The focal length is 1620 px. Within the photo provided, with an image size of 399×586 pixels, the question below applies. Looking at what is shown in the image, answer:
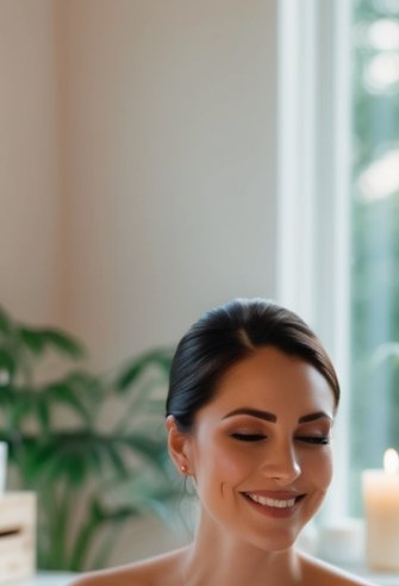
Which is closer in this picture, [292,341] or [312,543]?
[292,341]

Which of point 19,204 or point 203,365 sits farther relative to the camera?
point 19,204

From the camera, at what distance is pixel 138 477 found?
12.0 ft

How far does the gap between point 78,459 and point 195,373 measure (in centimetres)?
112

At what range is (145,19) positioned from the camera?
373 cm

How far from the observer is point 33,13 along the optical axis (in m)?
3.78

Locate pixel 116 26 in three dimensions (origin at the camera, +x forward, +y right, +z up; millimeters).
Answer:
(3779, -193, 618)

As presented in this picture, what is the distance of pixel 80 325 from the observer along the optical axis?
384 cm

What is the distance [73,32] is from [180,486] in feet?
3.68

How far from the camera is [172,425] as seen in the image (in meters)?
2.30

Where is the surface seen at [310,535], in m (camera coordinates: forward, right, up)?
(3.44, 0.24, -0.51)

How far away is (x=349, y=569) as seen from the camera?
3.14 m

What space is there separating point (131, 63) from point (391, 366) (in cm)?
92

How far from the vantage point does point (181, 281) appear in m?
3.67

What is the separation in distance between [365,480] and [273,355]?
1.00 metres

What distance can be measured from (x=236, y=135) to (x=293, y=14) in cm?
30

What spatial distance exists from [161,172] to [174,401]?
148 cm

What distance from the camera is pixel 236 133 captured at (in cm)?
360

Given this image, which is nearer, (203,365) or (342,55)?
(203,365)

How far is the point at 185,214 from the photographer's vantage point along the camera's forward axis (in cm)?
367

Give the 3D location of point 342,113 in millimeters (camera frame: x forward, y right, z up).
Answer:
(3660, 323, 406)
